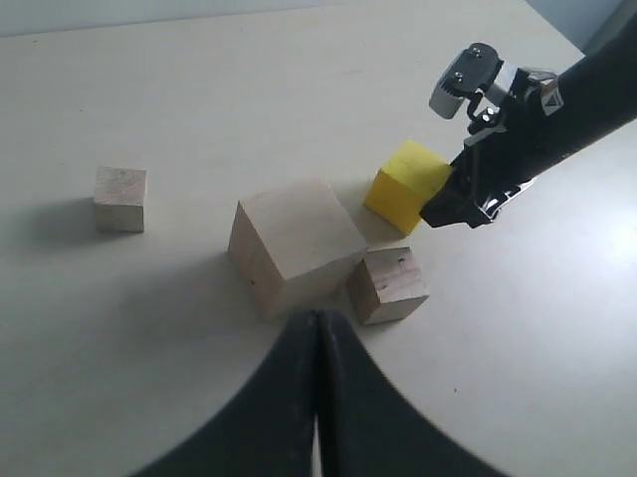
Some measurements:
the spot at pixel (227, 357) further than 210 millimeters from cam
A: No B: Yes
B
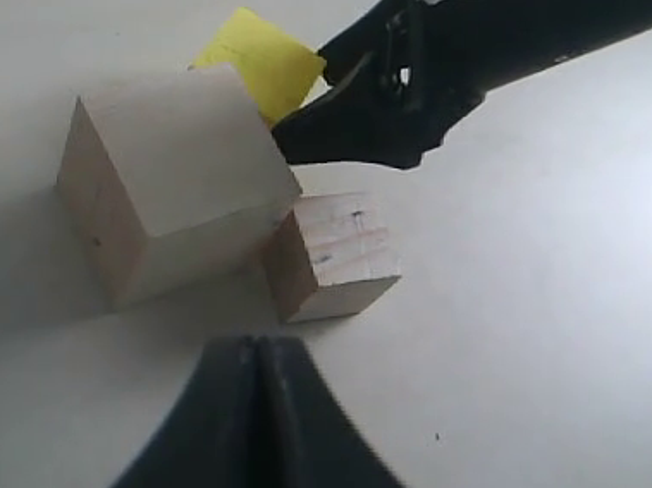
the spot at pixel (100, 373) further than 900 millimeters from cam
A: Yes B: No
B
